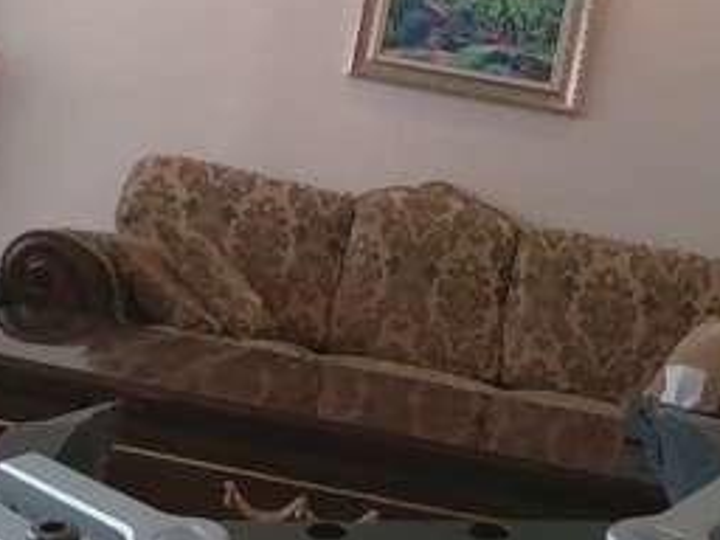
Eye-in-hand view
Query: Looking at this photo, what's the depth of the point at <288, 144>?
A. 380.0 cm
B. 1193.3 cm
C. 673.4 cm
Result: A
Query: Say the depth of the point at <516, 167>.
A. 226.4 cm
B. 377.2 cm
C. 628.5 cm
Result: B
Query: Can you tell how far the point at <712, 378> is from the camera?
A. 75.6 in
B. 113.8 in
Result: B
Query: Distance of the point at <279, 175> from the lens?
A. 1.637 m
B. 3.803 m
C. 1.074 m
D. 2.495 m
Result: B
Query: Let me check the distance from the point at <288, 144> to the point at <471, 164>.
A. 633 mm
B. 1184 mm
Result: A
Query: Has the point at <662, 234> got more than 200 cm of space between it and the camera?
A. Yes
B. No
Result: A
